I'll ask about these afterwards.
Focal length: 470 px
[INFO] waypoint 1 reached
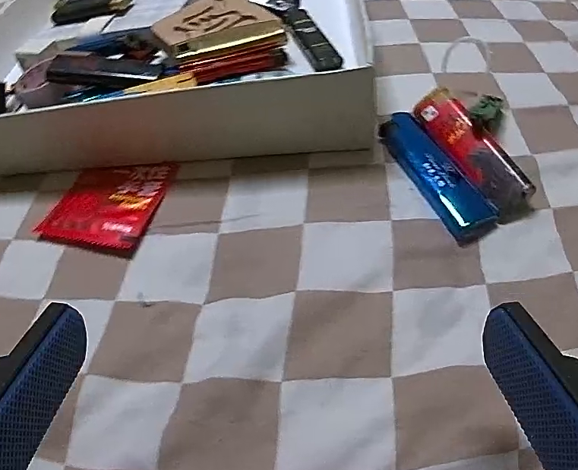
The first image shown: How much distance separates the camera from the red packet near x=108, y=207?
0.224 meters

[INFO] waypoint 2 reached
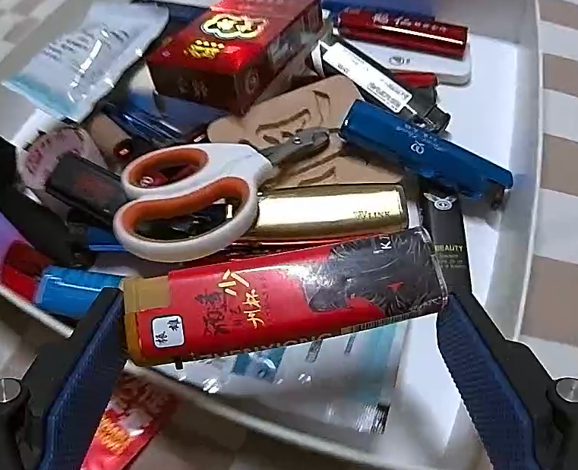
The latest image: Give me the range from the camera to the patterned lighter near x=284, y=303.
0.114 meters

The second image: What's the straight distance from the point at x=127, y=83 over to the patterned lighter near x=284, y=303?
0.192 meters

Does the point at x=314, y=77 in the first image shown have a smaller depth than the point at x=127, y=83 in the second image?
yes

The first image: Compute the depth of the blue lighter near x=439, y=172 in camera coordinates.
0.210 meters

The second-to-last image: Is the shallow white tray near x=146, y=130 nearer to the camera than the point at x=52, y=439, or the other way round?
the point at x=52, y=439

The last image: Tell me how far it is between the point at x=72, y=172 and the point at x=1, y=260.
0.057 meters

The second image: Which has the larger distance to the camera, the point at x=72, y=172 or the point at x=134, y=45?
the point at x=134, y=45

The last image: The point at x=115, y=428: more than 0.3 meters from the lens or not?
no

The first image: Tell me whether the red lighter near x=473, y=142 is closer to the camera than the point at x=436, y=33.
yes

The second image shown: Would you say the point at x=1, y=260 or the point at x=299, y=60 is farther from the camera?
the point at x=299, y=60

